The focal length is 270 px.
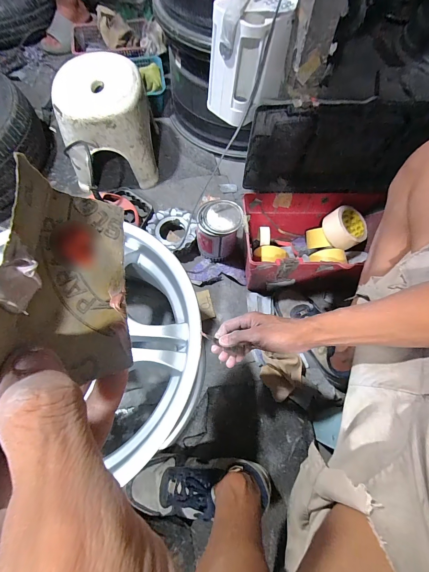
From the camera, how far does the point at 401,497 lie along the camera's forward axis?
27.4 centimetres

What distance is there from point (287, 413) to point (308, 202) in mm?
491

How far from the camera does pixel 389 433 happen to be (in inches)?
13.37

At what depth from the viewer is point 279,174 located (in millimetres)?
625

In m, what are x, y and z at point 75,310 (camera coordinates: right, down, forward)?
(-0.059, 0.010, 0.114)

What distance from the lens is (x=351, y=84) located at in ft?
3.047

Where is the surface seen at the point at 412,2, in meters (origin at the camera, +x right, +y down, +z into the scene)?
(0.687, -0.987, 0.939)

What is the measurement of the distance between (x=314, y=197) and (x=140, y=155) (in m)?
0.473

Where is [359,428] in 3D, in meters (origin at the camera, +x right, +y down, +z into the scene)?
(0.194, 0.191, 0.362)

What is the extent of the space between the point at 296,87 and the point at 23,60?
1141 mm

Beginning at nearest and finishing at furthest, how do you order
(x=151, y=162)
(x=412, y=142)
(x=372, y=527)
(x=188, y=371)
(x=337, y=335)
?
(x=372, y=527) < (x=337, y=335) < (x=188, y=371) < (x=412, y=142) < (x=151, y=162)

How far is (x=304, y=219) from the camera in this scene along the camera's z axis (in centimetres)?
71.0

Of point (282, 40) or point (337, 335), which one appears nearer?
point (337, 335)

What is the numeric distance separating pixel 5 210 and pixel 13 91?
31.9 centimetres

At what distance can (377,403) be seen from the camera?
1.206ft

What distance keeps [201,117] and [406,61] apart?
69.5 cm

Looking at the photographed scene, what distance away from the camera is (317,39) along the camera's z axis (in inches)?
16.45

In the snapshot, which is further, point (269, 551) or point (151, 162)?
point (151, 162)

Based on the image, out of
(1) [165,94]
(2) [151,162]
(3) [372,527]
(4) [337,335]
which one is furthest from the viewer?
(1) [165,94]

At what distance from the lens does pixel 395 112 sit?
0.489 metres

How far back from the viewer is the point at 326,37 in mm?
418

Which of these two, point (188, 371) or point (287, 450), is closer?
point (188, 371)

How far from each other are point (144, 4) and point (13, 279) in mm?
1480
